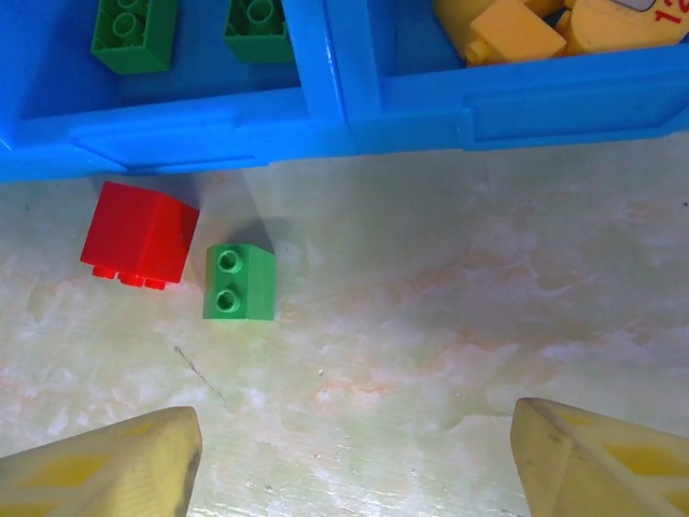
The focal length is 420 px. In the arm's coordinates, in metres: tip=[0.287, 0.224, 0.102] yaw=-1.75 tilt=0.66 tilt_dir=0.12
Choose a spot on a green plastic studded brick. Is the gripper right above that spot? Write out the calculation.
Green plastic studded brick: at (239, 282)
Where the gripper would land: (402, 383)
Gap right in the image ~ -0.059 m
Gap up in the image ~ 0.042 m
Image right, in the arm's axes = (cos(yaw), sin(yaw)) = (cos(-1.75), sin(-1.75)) = (-0.178, -0.984)
Image up, in the arm's axes = (-sin(yaw), cos(yaw)) = (0.984, -0.178)
Move = gap right * image right + gap up * image up = -0.059 * (-0.178, -0.984) + 0.042 * (0.984, -0.178) = (0.052, 0.051) m
Target = tip + move = (0.287, 0.224) + (0.052, 0.051) = (0.339, 0.275) m
Length of the move = sqrt(0.052**2 + 0.051**2) = 0.073 m
Lined up (within 0.02 m)? 0.073 >= 0.02, so no
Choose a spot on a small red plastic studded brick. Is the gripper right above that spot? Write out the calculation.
Small red plastic studded brick: at (138, 235)
Where the gripper would land: (402, 383)
Gap right in the image ~ -0.107 m
Gap up in the image ~ 0.065 m
Image right, in the arm's axes = (cos(yaw), sin(yaw)) = (cos(-1.75), sin(-1.75)) = (-0.178, -0.984)
Image up, in the arm's axes = (-sin(yaw), cos(yaw)) = (0.984, -0.178)
Move = gap right * image right + gap up * image up = -0.107 * (-0.178, -0.984) + 0.065 * (0.984, -0.178) = (0.083, 0.094) m
Target = tip + move = (0.287, 0.224) + (0.083, 0.094) = (0.370, 0.318) m
Length of the move = sqrt(0.083**2 + 0.094**2) = 0.125 m
Lined up (within 0.02 m)? 0.125 >= 0.02, so no
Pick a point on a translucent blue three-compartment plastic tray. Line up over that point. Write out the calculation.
Translucent blue three-compartment plastic tray: at (215, 135)
Where the gripper would land: (402, 383)
Gap right in the image ~ -0.059 m
Gap up in the image ~ 0.096 m
Image right, in the arm's axes = (cos(yaw), sin(yaw)) = (cos(-1.75), sin(-1.75)) = (-0.178, -0.984)
Image up, in the arm's axes = (-sin(yaw), cos(yaw)) = (0.984, -0.178)
Move = gap right * image right + gap up * image up = -0.059 * (-0.178, -0.984) + 0.096 * (0.984, -0.178) = (0.105, 0.041) m
Target = tip + move = (0.287, 0.224) + (0.105, 0.041) = (0.392, 0.265) m
Length of the move = sqrt(0.105**2 + 0.041**2) = 0.113 m
Already lined up (within 0.02 m)? 0.113 >= 0.02, so no
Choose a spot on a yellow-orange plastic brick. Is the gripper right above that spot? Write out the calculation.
Yellow-orange plastic brick: at (608, 27)
Where the gripper would land: (402, 383)
Gap right in the image ~ 0.086 m
Gap up in the image ~ 0.126 m
Image right, in the arm's axes = (cos(yaw), sin(yaw)) = (cos(-1.75), sin(-1.75)) = (-0.178, -0.984)
Image up, in the arm's axes = (-sin(yaw), cos(yaw)) = (0.984, -0.178)
Move = gap right * image right + gap up * image up = 0.086 * (-0.178, -0.984) + 0.126 * (0.984, -0.178) = (0.109, -0.107) m
Target = tip + move = (0.287, 0.224) + (0.109, -0.107) = (0.396, 0.117) m
Length of the move = sqrt(0.109**2 + (-0.107)**2) = 0.153 m
Lined up (within 0.02 m)? 0.153 >= 0.02, so no
